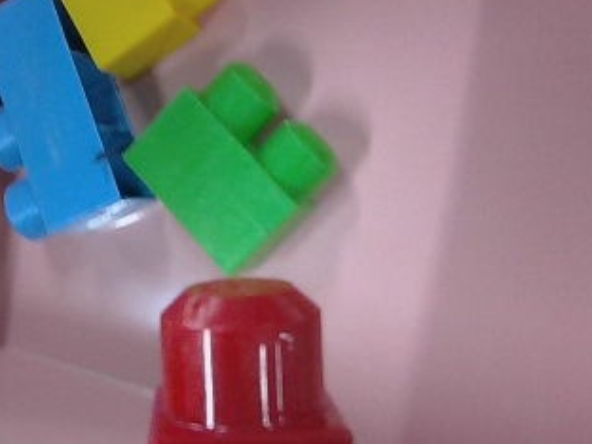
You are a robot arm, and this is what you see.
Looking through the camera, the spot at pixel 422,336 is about 34.4 centimeters away.
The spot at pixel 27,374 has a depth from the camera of 36.6 centimeters.
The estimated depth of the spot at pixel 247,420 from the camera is 13.4 centimeters.
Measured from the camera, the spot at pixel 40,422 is 32.1 centimeters away.
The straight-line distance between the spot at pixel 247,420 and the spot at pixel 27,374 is 25.8 centimeters.
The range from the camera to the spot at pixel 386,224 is 34.7 centimeters.
